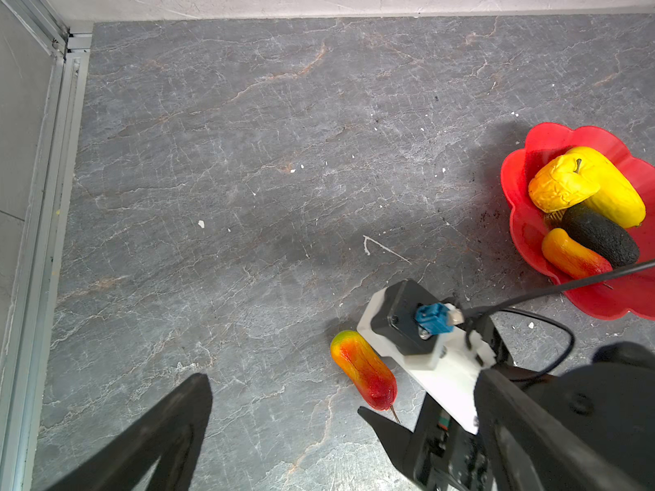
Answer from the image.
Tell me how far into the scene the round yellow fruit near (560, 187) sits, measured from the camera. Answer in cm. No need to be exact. Approx. 33 centimetres.
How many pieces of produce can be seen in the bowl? Four pieces can be seen in the bowl.
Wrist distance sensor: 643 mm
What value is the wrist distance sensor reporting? The wrist distance sensor reports 643 mm.
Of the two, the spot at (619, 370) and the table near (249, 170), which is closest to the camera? The spot at (619, 370).
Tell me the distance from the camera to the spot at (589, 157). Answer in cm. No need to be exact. Approx. 34 centimetres.
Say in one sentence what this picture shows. A robot gripper is near a red and yellow fruit-like item on a grey marbled surface, with a red bowl of similar items to the right.
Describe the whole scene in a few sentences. A grey, marble-patterned surface with small white specks fills most of the view, with a metal frame along the left side. A red, flower-shaped bowl on the right holds yellow, dark and orange-red produce, and another red and yellow piece lies outside it. Black and white robot parts with cables come in from the lower right, and dark gripper fingers show at the bottom.
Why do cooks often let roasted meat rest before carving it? Resting helps the meat hold on to its juices when it is cut.
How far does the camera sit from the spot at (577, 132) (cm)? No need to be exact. Approx. 37 centimetres.
